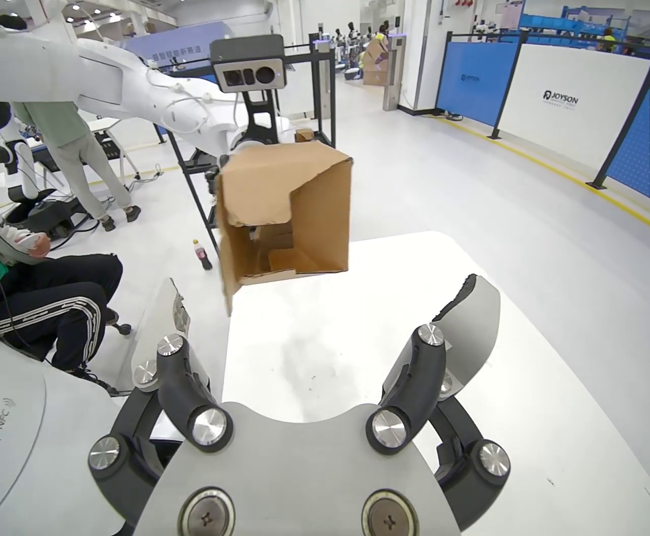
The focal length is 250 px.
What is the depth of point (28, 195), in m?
1.644
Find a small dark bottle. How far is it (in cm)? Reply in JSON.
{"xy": [203, 256], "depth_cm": 166.4}
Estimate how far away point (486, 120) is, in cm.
299.8
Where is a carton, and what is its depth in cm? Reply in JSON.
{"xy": [310, 203], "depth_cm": 16.5}
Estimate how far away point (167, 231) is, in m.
2.162
